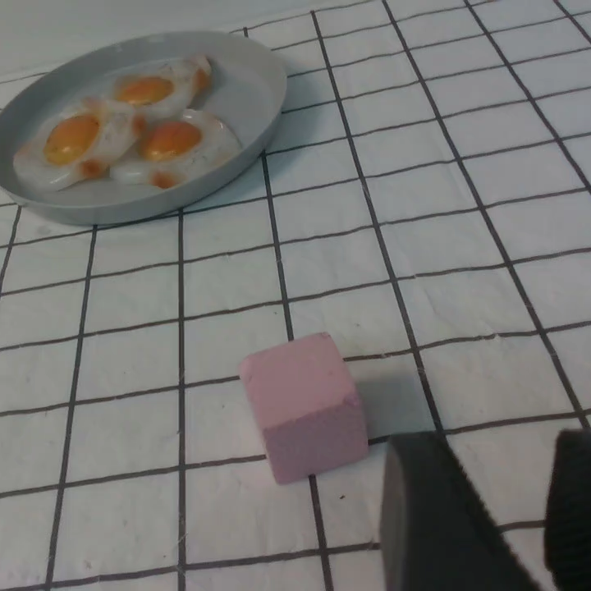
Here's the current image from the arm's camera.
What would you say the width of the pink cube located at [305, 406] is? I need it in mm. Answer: 35 mm
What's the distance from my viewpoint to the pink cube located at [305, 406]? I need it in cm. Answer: 24.4 cm
